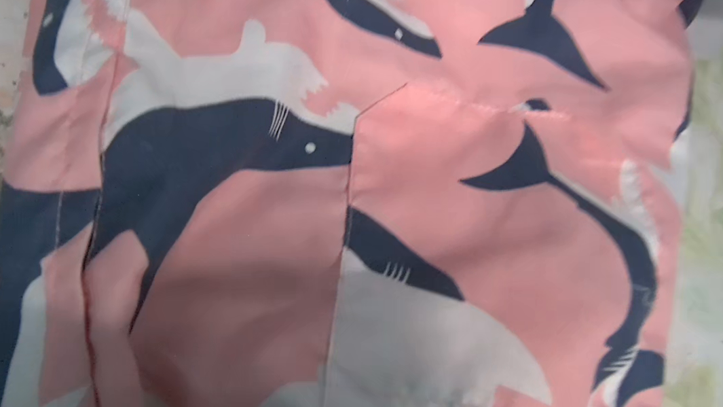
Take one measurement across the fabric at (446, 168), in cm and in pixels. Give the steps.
Physical size ≈ 24.1 cm
Edges: (16, 113), (680, 199)
Apparent size = √((680 − 16)² + (199 − 113)²) = 670 px
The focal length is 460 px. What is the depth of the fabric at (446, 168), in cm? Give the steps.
Depth = focal length × physical size / apparent size = 460 × 24.1 / 670 = 16.5 cm
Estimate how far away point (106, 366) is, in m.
0.120
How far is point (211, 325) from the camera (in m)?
0.135
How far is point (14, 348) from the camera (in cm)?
11.2
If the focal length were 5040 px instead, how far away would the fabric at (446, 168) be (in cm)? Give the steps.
Depth = focal length × physical size / apparent size = 5040 × 24.1 / 670 = 181.3 cm
